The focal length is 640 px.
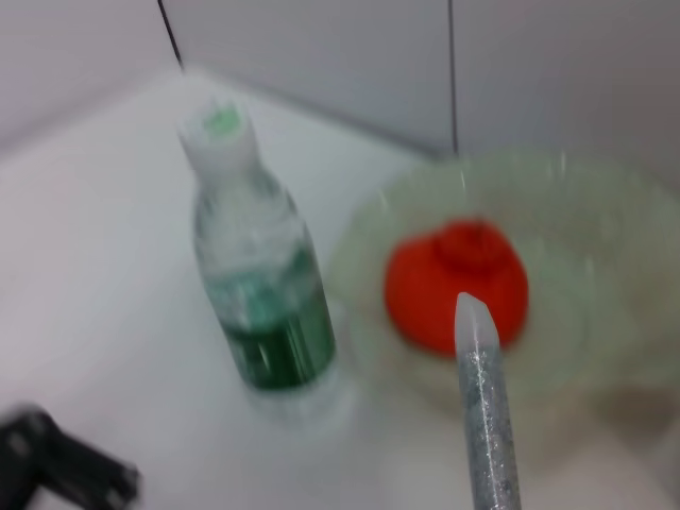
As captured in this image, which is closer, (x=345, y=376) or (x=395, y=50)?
(x=345, y=376)

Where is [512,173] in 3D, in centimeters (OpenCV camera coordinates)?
(11.4, -5.7, 44.4)

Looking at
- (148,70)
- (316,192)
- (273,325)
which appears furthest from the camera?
(148,70)

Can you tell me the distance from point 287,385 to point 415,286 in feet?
0.305

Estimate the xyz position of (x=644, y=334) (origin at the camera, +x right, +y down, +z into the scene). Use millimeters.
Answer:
(170, 45, 372)

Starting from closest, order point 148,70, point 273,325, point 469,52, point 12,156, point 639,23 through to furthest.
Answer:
1. point 273,325
2. point 639,23
3. point 469,52
4. point 12,156
5. point 148,70

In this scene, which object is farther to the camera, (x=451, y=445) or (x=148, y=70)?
(x=148, y=70)

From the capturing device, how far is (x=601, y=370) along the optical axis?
0.372m

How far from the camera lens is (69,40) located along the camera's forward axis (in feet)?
2.274

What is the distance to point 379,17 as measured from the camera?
51.5 cm

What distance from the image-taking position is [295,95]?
0.657m

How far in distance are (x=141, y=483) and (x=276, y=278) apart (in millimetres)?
153

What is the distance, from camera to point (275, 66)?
2.145 ft

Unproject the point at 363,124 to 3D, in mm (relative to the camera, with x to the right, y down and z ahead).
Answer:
(16, -124, 607)

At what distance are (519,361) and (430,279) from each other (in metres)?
0.074

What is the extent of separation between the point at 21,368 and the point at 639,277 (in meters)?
0.410

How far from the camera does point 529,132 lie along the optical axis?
47.5 cm

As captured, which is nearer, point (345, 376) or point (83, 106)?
point (345, 376)

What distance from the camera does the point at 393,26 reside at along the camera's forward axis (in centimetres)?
51.0

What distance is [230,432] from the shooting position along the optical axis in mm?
382

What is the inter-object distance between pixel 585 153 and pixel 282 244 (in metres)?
0.245

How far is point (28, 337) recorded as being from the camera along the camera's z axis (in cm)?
47.0

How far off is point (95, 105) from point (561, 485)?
63.8 centimetres
